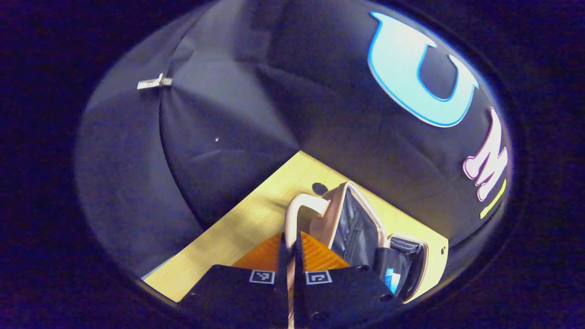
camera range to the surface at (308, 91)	0.372 metres.
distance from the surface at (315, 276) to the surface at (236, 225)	0.268 metres.
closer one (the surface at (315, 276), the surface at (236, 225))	The surface at (315, 276).
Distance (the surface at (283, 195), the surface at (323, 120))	0.282 metres.
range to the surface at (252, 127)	0.466 metres.
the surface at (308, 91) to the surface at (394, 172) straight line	0.405 metres.
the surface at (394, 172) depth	0.408 metres.
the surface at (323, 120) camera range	0.428 metres.
